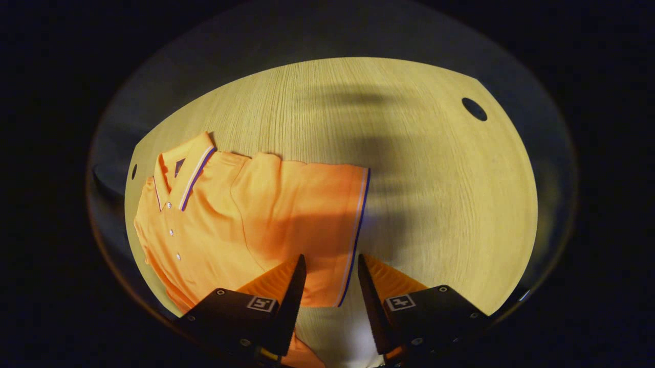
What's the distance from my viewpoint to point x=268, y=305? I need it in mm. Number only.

61

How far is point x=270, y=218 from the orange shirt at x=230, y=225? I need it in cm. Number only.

5.0

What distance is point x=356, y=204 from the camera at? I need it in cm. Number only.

14.4

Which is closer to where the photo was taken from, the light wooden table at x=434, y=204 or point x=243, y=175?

light wooden table at x=434, y=204

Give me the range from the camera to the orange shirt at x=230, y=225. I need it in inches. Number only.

5.8

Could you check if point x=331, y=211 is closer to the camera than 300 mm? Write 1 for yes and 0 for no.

1

